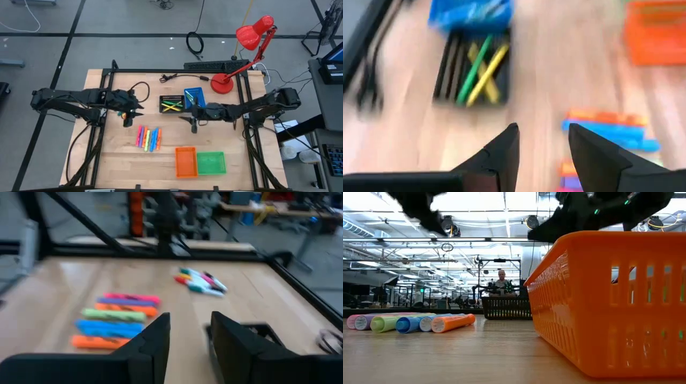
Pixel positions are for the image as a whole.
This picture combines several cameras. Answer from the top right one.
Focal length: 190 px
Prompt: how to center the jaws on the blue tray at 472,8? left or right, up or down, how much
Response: left: 11.1cm, up: 9.3cm

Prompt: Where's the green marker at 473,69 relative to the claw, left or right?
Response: left

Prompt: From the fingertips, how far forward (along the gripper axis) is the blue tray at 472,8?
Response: ~30.0cm

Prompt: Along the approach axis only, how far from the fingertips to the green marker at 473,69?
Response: ~23.4cm

